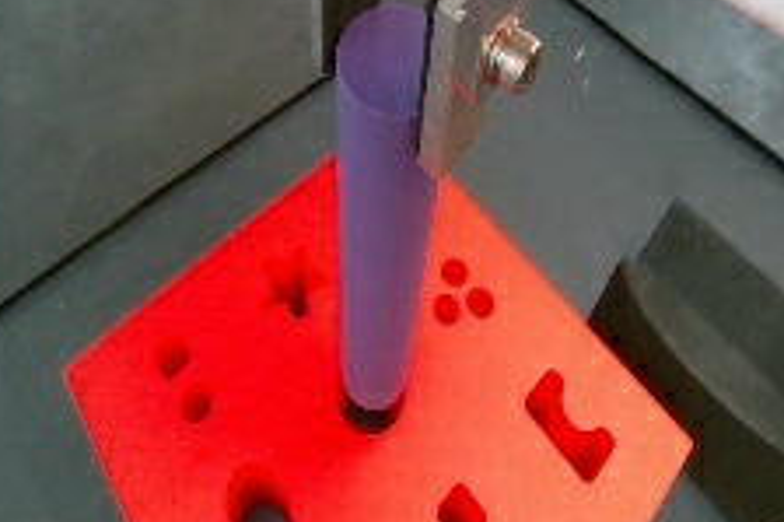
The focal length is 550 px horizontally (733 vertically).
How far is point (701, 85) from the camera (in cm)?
46.3
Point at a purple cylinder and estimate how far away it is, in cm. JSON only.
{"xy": [386, 204], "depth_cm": 15.8}
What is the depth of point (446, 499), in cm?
26.2
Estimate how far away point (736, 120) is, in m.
0.448
